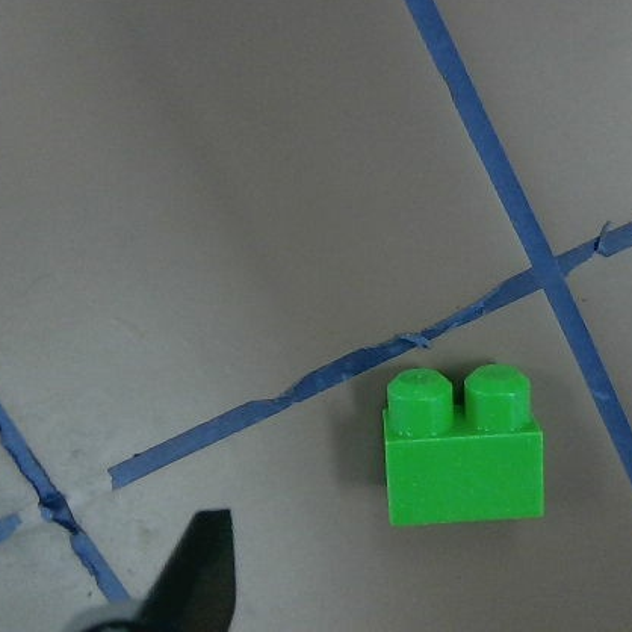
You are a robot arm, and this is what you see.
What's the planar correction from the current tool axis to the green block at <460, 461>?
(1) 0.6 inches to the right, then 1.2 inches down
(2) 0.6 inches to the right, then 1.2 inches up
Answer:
1
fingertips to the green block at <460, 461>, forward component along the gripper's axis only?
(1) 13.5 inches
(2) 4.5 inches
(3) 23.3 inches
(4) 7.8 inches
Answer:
2
